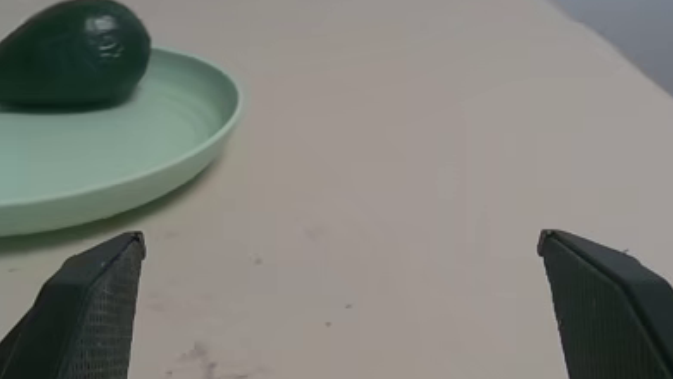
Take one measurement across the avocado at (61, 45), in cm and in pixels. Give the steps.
Actual span: about 5.4 cm
Endpoints: (59, 2), (66, 110)
Span in the image = sqrt((66 - 59)^2 + (110 - 2)^2) = 108 px
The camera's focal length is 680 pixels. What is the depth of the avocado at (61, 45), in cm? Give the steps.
Distance from the camera = focal length * actual span / span in the image = 680 * 5.4 / 108 = 34.0 cm
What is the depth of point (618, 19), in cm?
100.4
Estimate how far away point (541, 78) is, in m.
0.429
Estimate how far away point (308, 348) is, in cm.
21.7
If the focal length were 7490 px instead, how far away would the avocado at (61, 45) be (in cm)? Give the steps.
Distance from the camera = focal length * actual span / span in the image = 7490 * 5.4 / 108 = 374.5 cm
